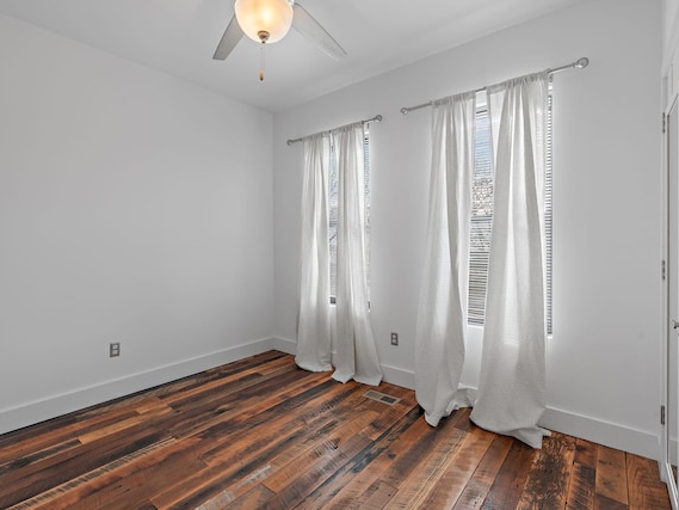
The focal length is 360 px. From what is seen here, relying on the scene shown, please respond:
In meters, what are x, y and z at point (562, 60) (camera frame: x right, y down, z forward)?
(1.42, -1.24, 2.34)

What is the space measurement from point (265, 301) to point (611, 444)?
10.5 feet

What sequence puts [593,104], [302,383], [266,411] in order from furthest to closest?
[302,383] → [266,411] → [593,104]

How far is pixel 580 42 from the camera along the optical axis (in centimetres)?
228

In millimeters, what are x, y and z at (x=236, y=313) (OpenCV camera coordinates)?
(-1094, 620, 3828)

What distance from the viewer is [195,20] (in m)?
2.41

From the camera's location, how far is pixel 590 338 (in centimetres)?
228

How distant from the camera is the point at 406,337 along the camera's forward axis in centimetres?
313

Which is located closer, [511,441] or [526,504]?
[526,504]

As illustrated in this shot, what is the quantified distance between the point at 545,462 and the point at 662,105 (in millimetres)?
2066

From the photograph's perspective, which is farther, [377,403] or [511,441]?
[377,403]

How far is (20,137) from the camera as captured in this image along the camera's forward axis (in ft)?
7.92

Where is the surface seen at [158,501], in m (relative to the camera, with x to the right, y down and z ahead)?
(-0.88, 1.20, 1.75)

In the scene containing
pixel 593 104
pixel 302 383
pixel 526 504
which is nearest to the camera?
pixel 526 504

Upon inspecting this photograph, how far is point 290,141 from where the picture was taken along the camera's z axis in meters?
3.90

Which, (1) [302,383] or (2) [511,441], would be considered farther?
(1) [302,383]

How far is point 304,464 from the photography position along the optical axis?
6.77 ft

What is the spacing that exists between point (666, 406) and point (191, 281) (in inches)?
137

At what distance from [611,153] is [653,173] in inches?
9.4

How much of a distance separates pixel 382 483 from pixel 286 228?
2.74 metres

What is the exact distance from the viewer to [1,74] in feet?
7.67

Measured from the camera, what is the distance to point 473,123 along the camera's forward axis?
2.66 m

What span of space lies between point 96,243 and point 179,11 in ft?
5.83
